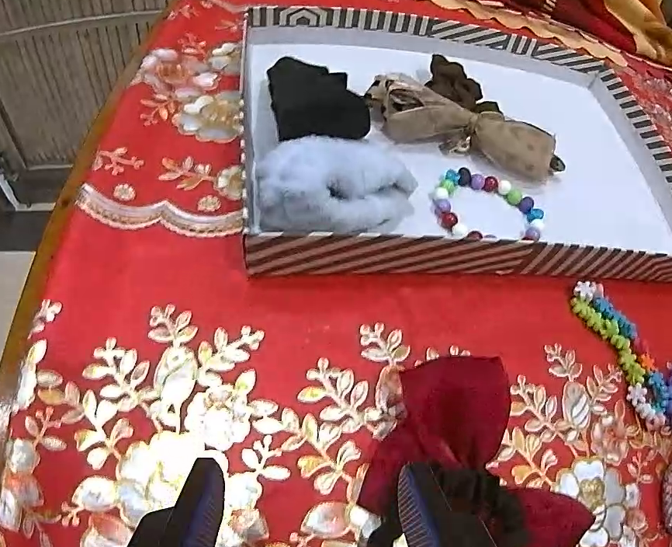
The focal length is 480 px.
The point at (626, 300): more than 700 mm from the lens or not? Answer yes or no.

no

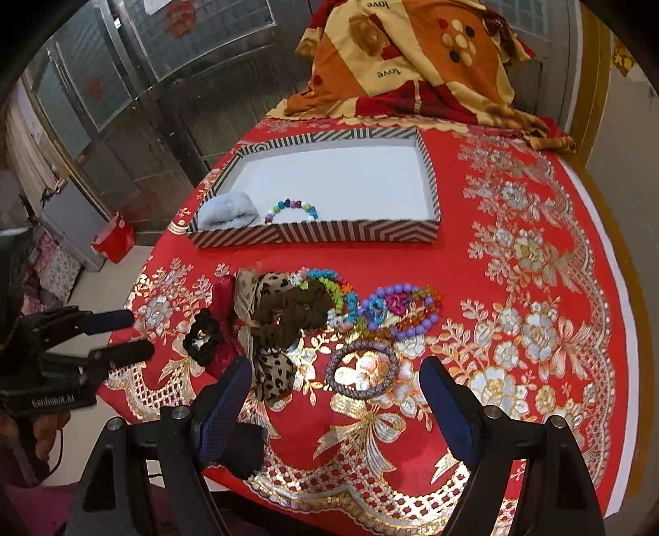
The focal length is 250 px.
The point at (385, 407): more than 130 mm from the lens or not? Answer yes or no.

yes

